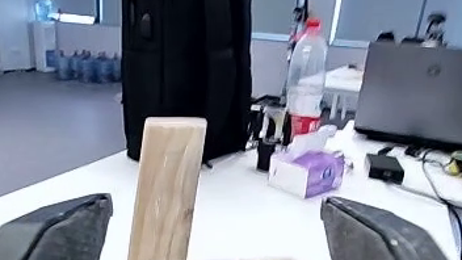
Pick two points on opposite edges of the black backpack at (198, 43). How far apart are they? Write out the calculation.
True size ≈ 25.2 cm
Edge pixels: (122, 43), (250, 43)
Apparent size = 250 - 122 = 128 px
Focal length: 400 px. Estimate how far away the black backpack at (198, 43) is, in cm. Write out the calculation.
Depth = focal length * true size / apparent size = 400 * 25.2 / 128 = 78.8 cm
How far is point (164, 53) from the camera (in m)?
0.727
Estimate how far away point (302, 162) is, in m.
0.759
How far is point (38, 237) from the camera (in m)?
0.070
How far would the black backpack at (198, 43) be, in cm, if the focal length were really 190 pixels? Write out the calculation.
Depth = focal length * true size / apparent size = 190 * 25.2 / 128 = 37.4 cm
